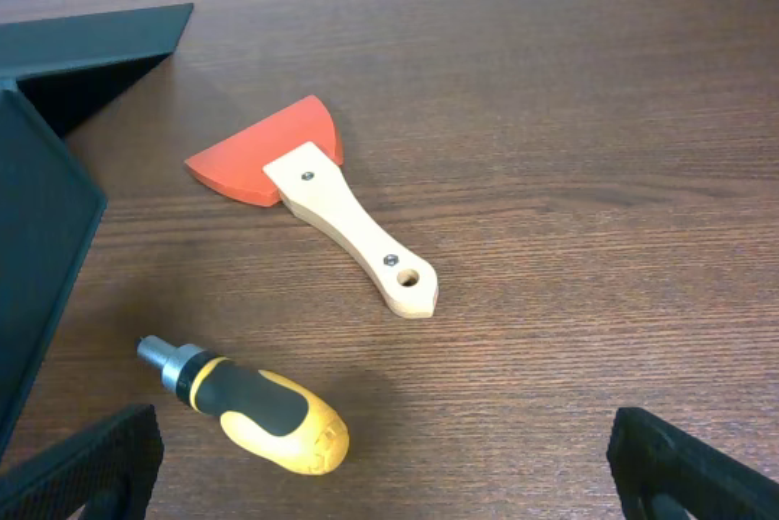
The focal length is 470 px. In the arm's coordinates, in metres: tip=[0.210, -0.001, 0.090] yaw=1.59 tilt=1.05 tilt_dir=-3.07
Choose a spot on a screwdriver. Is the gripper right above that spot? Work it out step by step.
Screwdriver: pixel (261, 405)
Where the gripper would land: (408, 506)
Error right in the picture ~ -0.052 m
Error up in the picture ~ 0.030 m
Picture right, in the arm's axes = (cos(yaw), sin(yaw)) = (cos(1.59), sin(1.59)) = (-0.019, 1.000)
Picture up, in the arm's axes = (-sin(yaw), cos(yaw)) = (-1.000, -0.019)
Move = error right * picture right + error up * picture up = -0.052 * (-0.019, 1.000) + 0.030 * (-1.000, -0.019) = (-0.029, -0.053) m
Target = tip + move = (0.210, -0.001) + (-0.029, -0.053) = (0.181, -0.054) m
Distance to move = sqrt((-0.029)**2 + (-0.053)**2) = 0.060 m
Lined up (within 0.02 m)? 0.060 >= 0.02, so no
